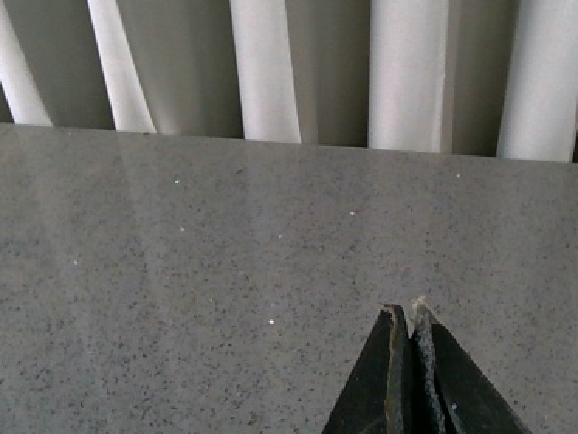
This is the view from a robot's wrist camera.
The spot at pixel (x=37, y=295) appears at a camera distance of 46.5 centimetres.
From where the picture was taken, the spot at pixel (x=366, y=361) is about 8.4 centimetres away.
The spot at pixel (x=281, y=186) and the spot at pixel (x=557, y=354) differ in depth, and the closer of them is the spot at pixel (x=557, y=354).
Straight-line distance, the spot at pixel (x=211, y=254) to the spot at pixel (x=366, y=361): 41.4 centimetres.
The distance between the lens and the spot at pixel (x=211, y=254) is 49.2 centimetres.
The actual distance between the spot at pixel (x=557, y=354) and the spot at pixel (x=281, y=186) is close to 27.9 centimetres.
